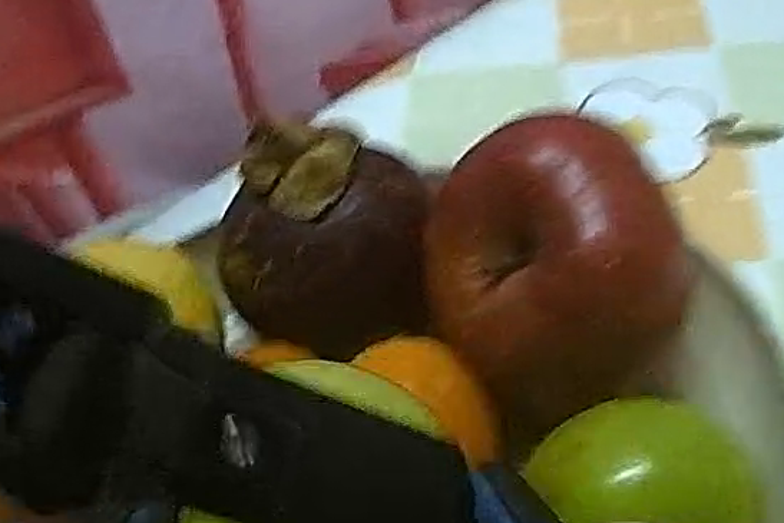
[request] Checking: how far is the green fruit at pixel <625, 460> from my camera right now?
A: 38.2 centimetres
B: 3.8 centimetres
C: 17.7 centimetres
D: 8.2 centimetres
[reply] C
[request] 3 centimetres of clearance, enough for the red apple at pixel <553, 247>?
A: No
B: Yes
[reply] A
